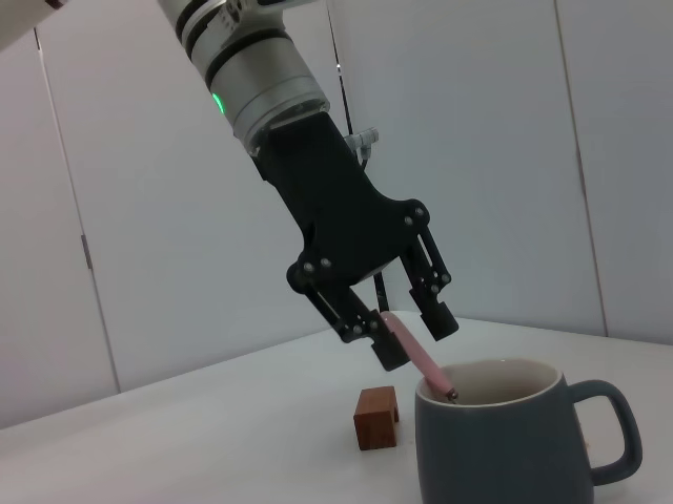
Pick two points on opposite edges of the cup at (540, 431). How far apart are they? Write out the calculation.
Actual size ≈ 12.6 cm
Edges: (415, 431), (637, 431)
Size in the image = 637 − 415 = 222 px
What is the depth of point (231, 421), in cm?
64.3
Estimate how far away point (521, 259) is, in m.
0.79
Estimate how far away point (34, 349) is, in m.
0.82
